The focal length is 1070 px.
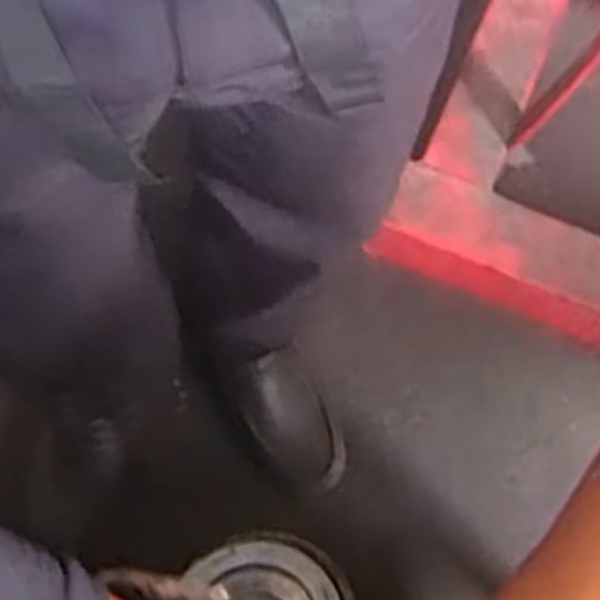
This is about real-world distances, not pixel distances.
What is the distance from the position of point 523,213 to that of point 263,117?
1.761 ft

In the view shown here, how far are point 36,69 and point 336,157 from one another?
262mm

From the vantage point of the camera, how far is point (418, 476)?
125.5cm

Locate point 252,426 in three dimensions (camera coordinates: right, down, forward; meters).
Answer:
(-0.055, 0.148, 1.245)

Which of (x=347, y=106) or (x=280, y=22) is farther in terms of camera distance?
(x=347, y=106)

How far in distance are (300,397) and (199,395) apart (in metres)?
0.119

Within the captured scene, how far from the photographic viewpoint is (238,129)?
70.9 cm

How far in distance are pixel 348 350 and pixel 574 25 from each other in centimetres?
48.2

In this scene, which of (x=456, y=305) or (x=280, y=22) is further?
(x=456, y=305)

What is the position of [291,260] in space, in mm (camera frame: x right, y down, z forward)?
(-7, -34, 953)

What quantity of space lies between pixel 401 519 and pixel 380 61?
744 millimetres

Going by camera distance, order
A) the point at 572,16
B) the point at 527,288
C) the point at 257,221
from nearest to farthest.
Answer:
the point at 257,221 < the point at 527,288 < the point at 572,16

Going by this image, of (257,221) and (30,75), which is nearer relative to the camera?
(30,75)

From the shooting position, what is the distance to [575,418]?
1306mm

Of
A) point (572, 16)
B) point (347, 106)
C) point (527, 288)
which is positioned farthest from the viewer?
point (572, 16)

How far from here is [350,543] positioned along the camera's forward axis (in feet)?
3.967

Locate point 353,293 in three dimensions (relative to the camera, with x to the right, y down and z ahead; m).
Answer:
(0.065, -0.008, 1.296)

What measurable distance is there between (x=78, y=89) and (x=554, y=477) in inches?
35.98

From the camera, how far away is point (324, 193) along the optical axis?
808 mm

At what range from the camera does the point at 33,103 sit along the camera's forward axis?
1.770 ft

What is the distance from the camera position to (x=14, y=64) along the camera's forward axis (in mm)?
515

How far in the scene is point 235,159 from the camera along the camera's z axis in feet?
2.568

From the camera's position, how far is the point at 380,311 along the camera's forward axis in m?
1.302
